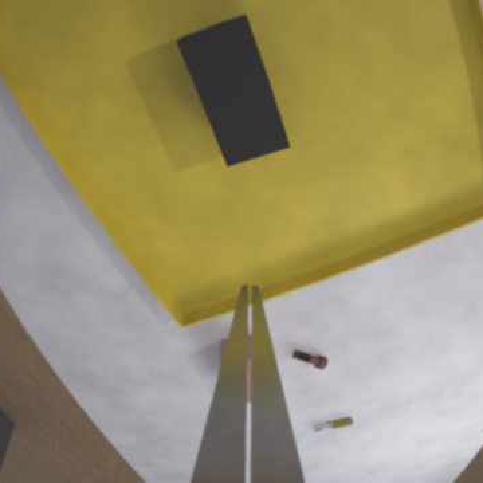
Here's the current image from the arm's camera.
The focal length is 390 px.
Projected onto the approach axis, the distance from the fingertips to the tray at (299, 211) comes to 0.136 metres.
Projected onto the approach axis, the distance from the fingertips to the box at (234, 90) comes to 0.104 metres.
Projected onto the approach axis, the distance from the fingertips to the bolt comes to 0.134 metres.
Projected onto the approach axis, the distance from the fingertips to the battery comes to 0.139 metres.
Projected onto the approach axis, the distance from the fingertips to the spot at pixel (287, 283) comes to 0.132 metres.
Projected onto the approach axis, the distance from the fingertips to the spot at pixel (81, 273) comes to 0.135 metres.
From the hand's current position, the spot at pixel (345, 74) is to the right.
